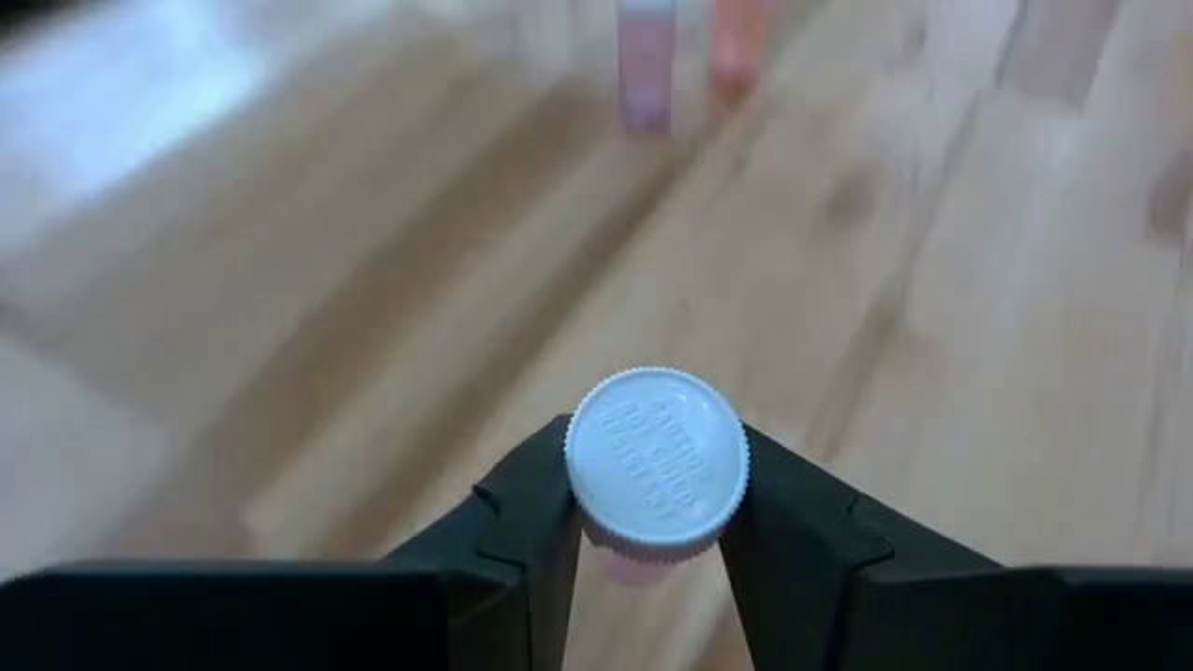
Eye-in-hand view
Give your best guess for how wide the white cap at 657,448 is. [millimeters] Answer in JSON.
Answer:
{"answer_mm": 25}
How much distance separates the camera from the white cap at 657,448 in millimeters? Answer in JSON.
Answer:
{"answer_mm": 83}
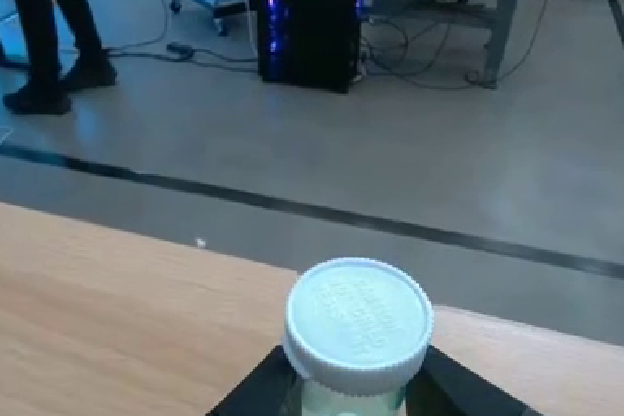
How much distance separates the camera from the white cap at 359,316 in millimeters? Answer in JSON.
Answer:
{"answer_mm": 92}
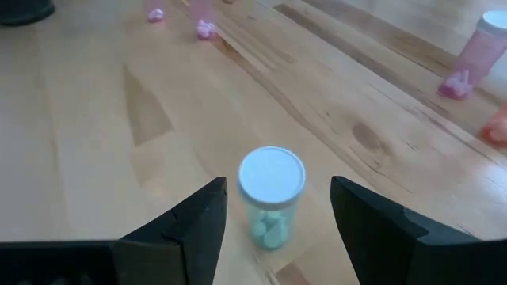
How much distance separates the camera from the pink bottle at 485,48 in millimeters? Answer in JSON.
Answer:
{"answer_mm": 180}
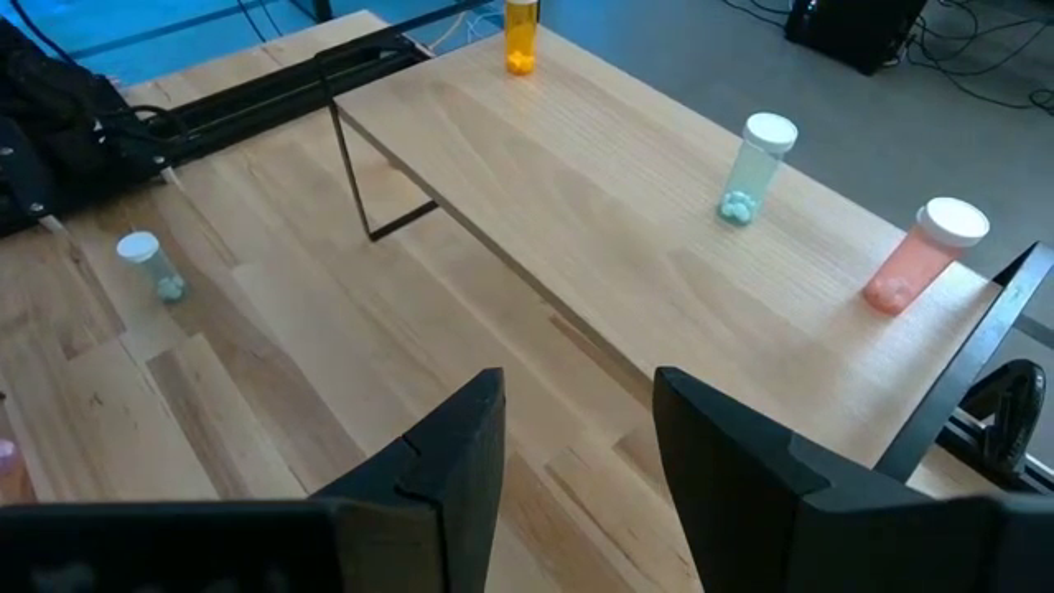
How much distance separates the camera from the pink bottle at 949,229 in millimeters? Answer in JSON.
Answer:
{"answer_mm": 241}
